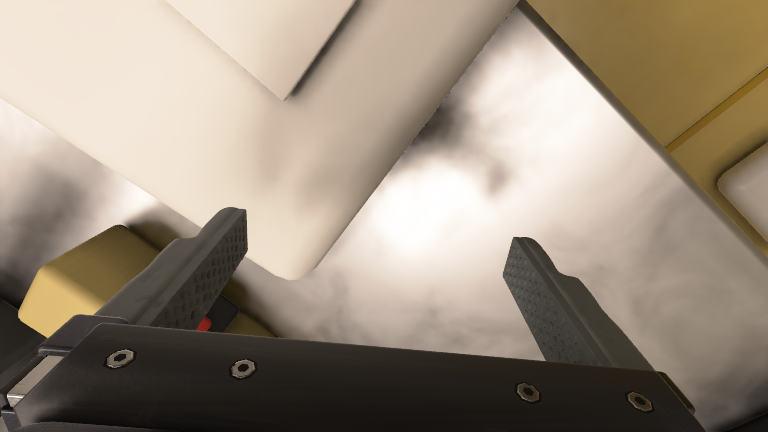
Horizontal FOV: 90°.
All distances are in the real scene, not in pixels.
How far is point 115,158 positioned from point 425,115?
0.523ft

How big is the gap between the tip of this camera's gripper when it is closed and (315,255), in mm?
61

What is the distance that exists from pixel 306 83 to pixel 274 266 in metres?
0.100

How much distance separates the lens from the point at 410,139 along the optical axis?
0.184m

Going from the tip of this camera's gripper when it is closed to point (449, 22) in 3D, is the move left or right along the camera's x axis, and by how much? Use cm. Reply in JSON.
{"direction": "right", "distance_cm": 2.8}

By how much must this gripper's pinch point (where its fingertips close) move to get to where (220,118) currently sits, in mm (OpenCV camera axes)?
(-75, -58, 18)

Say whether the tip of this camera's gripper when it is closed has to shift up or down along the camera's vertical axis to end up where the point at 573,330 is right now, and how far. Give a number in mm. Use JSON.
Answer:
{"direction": "down", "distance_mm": 21}

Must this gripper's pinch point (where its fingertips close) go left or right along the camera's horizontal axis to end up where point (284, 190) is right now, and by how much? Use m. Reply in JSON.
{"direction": "left", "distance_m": 0.048}

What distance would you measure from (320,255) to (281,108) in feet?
0.268

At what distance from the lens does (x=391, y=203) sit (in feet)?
0.735

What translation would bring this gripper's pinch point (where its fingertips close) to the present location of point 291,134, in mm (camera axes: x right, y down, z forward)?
(-41, -50, 17)

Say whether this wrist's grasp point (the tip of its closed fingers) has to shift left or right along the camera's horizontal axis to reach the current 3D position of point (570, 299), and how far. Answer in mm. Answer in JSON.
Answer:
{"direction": "right", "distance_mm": 61}

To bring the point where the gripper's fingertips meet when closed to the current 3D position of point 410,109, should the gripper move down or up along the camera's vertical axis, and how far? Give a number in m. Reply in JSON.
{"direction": "up", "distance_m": 0.059}

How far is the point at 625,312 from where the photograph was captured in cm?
23.3

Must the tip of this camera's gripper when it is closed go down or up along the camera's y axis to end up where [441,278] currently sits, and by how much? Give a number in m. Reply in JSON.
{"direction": "down", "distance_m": 0.027}

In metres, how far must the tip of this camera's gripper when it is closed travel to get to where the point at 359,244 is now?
0.076

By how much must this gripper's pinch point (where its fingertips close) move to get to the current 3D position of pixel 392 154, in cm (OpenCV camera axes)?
(0.6, -4.1, 2.0)

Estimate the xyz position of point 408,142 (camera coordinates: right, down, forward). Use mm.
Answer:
(12, -35, 185)

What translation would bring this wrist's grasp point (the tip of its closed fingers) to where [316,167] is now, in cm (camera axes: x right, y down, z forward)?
(-3.1, -3.5, 2.2)

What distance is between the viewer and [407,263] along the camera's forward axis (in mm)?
239
